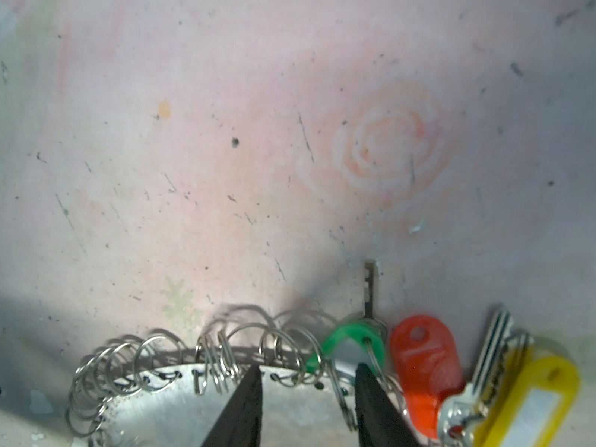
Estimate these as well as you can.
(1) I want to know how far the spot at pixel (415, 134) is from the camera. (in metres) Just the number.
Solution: 0.083
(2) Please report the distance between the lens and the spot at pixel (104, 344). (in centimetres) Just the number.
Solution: 13.4
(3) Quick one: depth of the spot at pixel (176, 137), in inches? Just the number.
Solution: 4.1
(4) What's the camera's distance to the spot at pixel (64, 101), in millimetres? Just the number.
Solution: 115
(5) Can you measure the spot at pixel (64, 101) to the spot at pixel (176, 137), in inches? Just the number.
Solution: 2.2
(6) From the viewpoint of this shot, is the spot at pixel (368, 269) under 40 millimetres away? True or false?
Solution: False.
